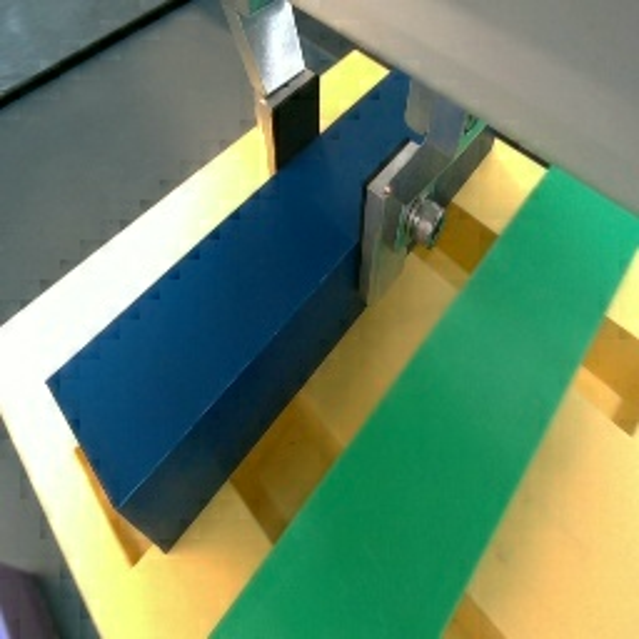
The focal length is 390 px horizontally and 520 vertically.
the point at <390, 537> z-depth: 9.5 cm
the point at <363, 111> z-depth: 15.3 cm
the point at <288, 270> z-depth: 11.8 cm
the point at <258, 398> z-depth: 11.7 cm
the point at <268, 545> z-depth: 11.9 cm
